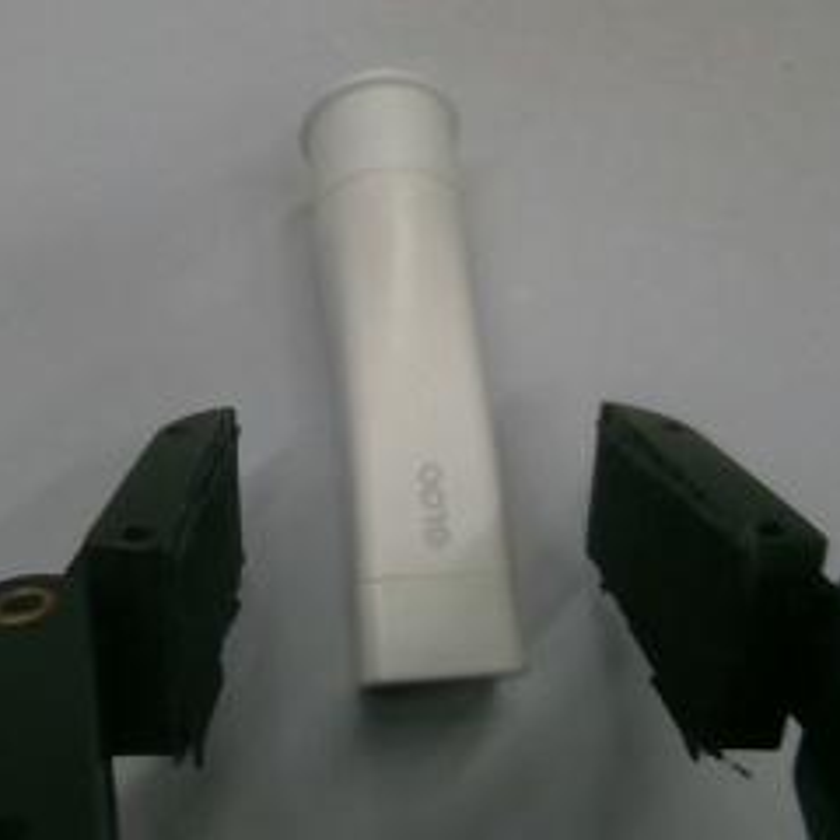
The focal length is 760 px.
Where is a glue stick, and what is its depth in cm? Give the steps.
Position in the image: (411, 376)
Endpoints: (344, 384), (479, 369)
Apparent span = sqrt((479 - 344)^2 + (384 - 369)^2) = 136 px
True span: about 1.8 cm
Depth = focal length * true span / apparent span = 760 * 1.8 / 136 = 10.1 cm
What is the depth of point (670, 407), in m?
0.12
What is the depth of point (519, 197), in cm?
14.0
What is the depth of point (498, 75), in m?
0.15
